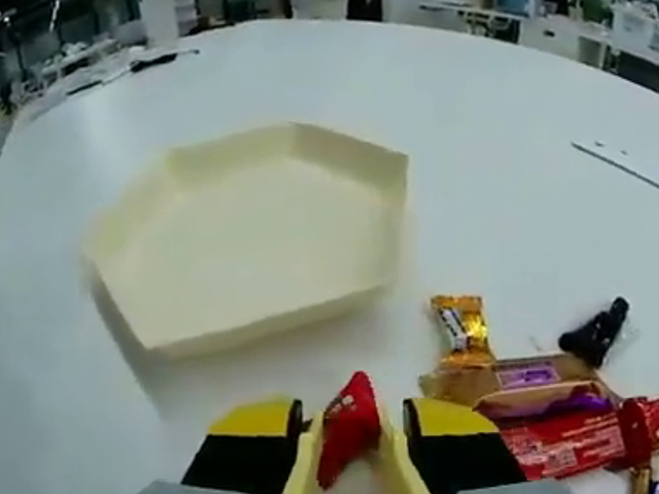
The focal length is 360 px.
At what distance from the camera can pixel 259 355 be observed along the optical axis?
6.71 inches

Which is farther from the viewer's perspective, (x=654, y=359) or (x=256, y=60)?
(x=256, y=60)

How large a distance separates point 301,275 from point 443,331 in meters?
0.083

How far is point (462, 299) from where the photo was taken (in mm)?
175

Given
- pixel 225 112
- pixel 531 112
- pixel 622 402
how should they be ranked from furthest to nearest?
pixel 225 112, pixel 531 112, pixel 622 402

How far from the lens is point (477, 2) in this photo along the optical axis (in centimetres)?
197.1

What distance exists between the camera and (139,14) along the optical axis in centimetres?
437.9

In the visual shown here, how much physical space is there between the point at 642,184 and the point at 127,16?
655.3 cm

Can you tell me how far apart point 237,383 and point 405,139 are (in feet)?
0.875

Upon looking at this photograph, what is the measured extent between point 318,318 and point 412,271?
0.227 ft

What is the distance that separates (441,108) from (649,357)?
0.347 meters

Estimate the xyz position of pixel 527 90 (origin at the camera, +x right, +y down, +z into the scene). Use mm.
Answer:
(302, -243, 460)

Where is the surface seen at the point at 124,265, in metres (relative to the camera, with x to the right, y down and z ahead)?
(-0.137, 0.012, 0.215)

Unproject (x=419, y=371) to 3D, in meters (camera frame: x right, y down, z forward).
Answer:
(0.041, 0.058, 0.156)

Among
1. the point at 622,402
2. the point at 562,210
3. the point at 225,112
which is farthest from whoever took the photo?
the point at 225,112

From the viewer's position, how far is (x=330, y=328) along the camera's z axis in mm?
179

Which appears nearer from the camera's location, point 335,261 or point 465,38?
point 335,261

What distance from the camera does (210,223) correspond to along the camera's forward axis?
0.810 feet

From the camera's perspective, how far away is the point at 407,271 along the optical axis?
20.4cm

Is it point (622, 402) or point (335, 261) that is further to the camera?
point (335, 261)

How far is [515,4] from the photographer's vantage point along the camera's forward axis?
65.42 inches

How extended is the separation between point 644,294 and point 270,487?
0.236 m

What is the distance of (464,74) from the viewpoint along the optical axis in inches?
20.20
